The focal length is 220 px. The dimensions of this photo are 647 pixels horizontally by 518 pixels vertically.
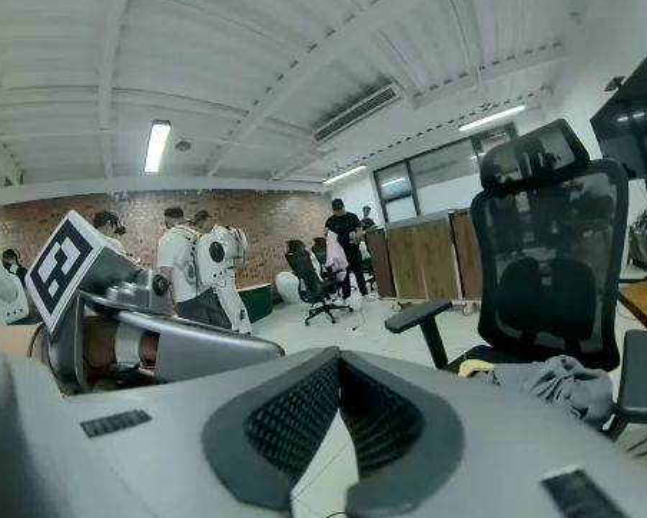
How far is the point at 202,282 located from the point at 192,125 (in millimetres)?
2060

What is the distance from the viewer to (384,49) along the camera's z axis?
152.6 centimetres

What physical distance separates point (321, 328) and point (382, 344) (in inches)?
33.62

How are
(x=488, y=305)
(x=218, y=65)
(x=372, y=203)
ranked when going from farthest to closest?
1. (x=372, y=203)
2. (x=218, y=65)
3. (x=488, y=305)

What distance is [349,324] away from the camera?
7.871ft

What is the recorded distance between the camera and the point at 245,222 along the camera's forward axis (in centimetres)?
388.1

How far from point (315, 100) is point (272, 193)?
2.341 m

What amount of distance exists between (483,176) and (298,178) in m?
4.602

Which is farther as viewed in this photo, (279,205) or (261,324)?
(279,205)

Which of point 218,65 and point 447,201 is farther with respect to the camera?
point 447,201

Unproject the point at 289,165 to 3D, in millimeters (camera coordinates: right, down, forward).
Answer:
(-625, -1693, 3681)

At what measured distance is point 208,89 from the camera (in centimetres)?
170.8

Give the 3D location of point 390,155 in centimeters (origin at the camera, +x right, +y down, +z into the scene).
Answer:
(146.6, -230.3, 432.8)

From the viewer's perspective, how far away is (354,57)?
64.87 inches

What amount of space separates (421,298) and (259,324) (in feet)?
7.268

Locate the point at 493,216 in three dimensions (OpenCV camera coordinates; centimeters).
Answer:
(54.4, -13.0, 56.8)

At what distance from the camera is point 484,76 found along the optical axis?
68.95 inches

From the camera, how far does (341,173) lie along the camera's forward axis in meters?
4.608

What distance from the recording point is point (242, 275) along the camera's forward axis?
12.285ft

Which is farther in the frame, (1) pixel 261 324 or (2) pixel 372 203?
(2) pixel 372 203

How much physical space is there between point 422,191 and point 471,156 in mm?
1258

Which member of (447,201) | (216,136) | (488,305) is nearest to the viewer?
(488,305)

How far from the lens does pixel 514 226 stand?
0.511 meters
